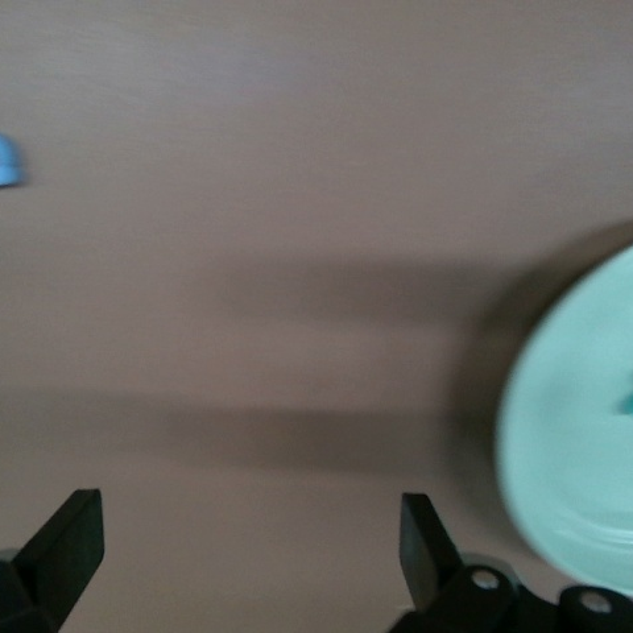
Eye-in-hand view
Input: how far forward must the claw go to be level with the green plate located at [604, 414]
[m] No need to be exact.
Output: 0.09m
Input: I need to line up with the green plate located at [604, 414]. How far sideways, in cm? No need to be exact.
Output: right by 17cm
